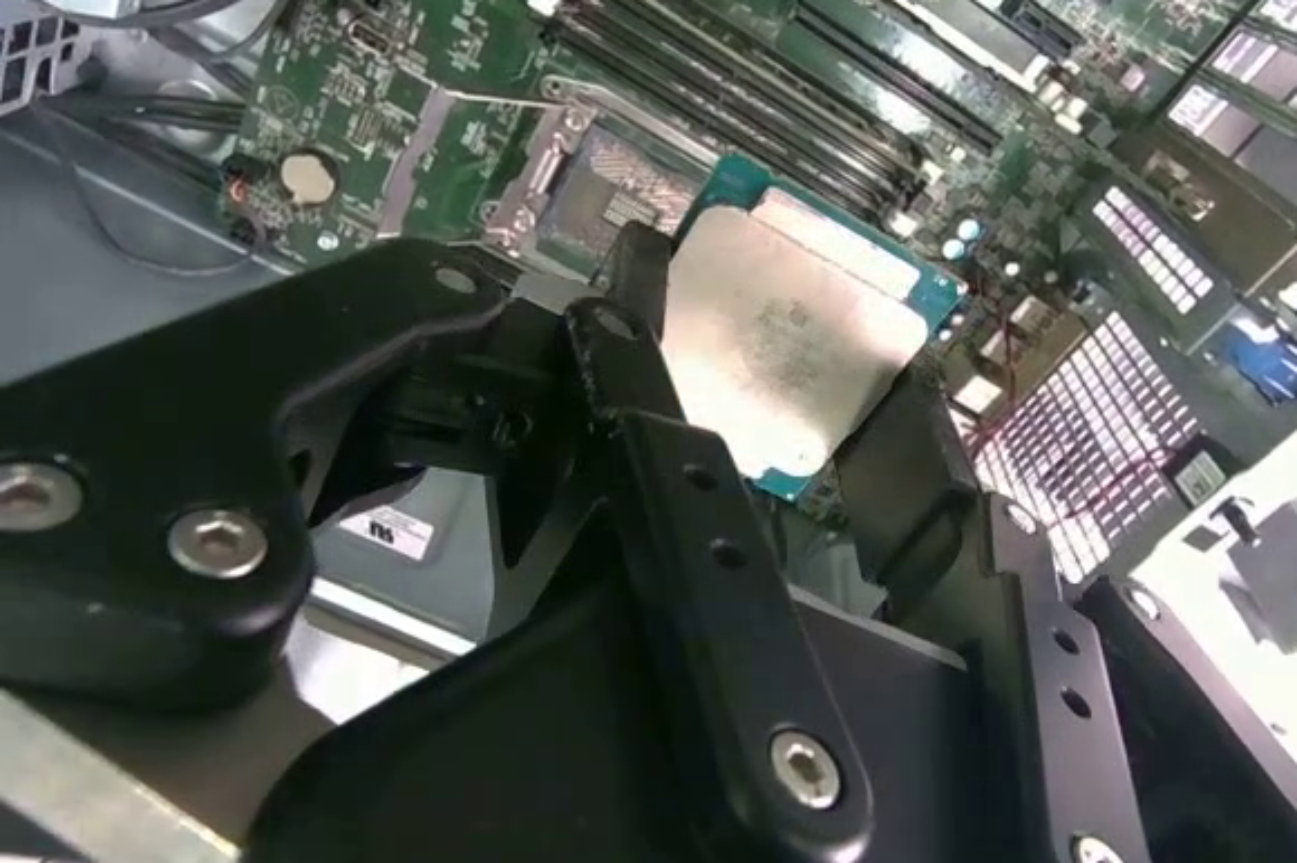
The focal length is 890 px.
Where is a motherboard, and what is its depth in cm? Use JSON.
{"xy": [533, 39], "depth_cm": 31.3}
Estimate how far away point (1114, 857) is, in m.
0.07
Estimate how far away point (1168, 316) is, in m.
0.26
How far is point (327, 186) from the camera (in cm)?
33.9
